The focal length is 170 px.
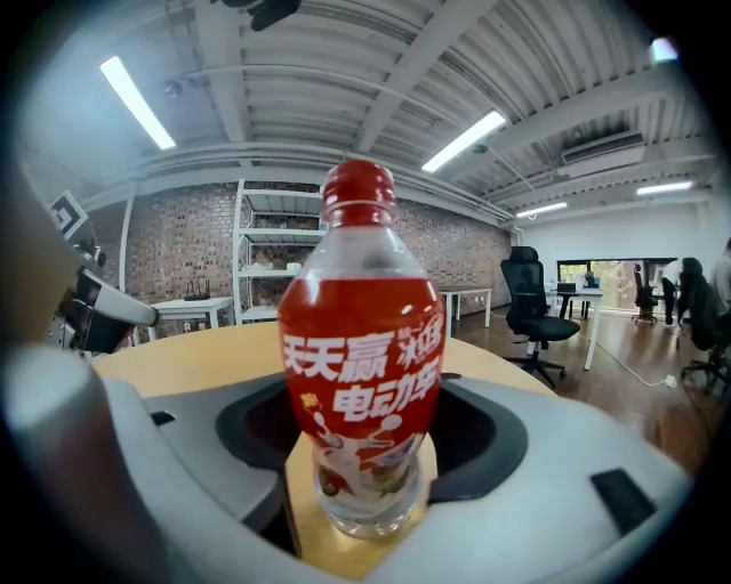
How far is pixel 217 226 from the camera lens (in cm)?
169.9

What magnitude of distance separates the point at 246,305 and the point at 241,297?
10.8 centimetres

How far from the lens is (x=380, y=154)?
218.3 centimetres

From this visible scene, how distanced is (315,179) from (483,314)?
12.391ft

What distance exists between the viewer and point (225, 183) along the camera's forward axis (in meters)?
1.68

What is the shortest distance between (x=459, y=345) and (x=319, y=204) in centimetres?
193.3

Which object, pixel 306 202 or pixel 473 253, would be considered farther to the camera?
pixel 473 253

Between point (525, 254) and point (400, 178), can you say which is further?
point (400, 178)

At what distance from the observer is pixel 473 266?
342.1 cm

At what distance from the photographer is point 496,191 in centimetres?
285.1

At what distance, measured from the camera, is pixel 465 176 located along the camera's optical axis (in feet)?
8.49

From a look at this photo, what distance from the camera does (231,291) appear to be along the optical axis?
1812mm

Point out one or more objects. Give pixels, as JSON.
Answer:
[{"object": "single small bottle", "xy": [361, 343]}]

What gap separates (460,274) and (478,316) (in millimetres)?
910

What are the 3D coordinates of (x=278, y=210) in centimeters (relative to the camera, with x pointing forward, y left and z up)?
(184.8, 108.9, 96.7)

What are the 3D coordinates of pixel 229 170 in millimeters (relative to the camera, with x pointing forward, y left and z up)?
(1658, 1854, 1599)

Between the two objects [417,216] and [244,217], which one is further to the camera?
[417,216]

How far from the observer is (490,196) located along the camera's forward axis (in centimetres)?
302.2
